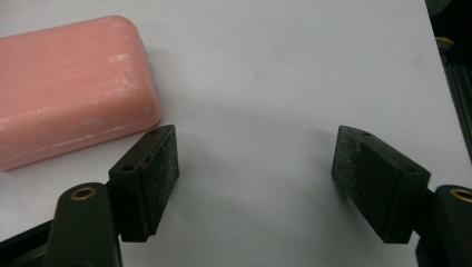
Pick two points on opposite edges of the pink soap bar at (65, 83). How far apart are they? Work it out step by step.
True span: about 5.3 cm
Endpoints: (52, 28), (82, 147)
Apparent span = sqrt((82 - 52)^2 + (147 - 28)^2) = 123 px
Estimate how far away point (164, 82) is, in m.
0.129
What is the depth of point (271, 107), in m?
0.124
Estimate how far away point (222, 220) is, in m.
0.098
